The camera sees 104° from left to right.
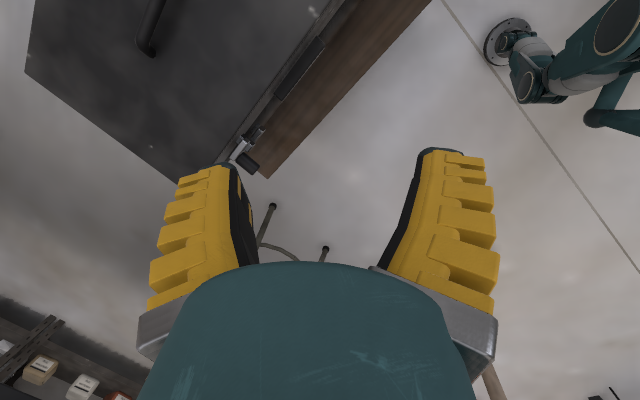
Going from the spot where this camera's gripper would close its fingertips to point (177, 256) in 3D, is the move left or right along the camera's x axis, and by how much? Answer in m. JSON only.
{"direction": "left", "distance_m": 0.045}

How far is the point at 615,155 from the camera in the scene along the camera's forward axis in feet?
2.299

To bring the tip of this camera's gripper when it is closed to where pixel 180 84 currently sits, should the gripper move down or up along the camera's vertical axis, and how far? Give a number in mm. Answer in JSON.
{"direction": "up", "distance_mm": 102}

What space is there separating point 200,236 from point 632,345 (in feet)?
5.851

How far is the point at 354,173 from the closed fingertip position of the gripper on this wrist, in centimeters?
73.3

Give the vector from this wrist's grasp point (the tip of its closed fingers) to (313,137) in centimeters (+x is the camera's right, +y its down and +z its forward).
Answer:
(-2.3, -19.4, 67.6)

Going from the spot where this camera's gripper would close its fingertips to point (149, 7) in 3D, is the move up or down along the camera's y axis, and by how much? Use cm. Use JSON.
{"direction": "up", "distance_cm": 13.8}

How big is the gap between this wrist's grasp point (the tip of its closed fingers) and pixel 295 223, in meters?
0.872

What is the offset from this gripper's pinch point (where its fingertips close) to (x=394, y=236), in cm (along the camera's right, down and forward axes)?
(2.0, 1.5, -4.4)

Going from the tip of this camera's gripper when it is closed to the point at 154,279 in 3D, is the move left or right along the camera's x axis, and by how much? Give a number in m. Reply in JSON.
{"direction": "left", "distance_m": 0.048}

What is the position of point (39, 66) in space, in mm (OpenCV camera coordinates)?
(-269, -128, 241)

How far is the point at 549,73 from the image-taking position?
0.388m

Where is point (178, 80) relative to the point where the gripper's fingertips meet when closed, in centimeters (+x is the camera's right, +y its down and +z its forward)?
(-13.2, -10.5, 11.1)

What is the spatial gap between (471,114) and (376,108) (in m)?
0.261

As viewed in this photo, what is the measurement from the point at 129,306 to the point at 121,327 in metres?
0.288

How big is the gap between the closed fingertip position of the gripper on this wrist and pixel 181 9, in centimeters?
20.4

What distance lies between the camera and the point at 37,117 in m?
0.897

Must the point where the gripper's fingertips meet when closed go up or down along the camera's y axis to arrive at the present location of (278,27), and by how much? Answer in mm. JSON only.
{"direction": "up", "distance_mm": 132}

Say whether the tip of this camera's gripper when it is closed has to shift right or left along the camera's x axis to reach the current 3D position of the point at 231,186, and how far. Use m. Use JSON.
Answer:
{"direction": "left", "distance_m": 0.039}

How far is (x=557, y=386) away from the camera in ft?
4.199
